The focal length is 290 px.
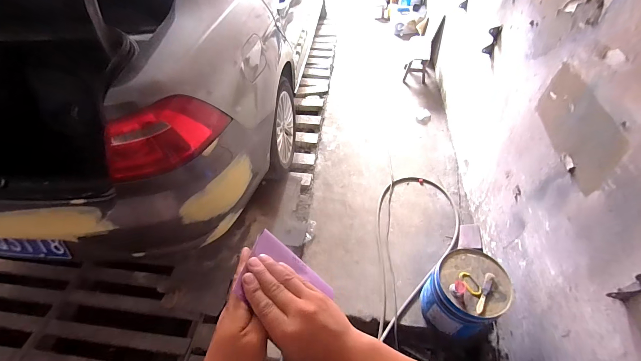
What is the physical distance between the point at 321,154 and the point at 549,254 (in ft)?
4.545

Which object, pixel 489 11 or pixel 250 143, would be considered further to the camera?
pixel 489 11

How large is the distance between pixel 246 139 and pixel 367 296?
3.053ft

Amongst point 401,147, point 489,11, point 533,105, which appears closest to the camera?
point 533,105

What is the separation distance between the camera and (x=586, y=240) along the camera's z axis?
843mm

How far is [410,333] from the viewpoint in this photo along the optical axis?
1407mm

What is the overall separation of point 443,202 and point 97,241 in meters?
1.918

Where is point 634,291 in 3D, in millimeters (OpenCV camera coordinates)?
(748, 264, 683)

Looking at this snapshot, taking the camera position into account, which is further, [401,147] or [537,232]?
[401,147]

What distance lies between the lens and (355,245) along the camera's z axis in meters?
1.579

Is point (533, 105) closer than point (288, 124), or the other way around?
point (533, 105)

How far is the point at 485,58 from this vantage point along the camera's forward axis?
1589 mm

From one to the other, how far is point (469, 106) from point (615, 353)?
4.696ft

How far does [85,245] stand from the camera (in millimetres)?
1488

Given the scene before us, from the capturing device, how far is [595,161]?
0.826 meters

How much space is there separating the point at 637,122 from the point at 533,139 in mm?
434

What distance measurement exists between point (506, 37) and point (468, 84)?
479 mm

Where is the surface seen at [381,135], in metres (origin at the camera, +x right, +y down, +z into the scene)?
(0.468, -0.345, 2.214)

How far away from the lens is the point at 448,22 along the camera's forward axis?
240.8 centimetres

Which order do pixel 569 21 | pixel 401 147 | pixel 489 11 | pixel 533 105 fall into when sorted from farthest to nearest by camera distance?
pixel 401 147 > pixel 489 11 > pixel 533 105 > pixel 569 21

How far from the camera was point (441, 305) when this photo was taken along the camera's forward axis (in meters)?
1.125

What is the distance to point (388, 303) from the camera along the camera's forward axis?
1.369 metres

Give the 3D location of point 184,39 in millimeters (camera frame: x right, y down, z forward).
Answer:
(-525, -543, 1106)
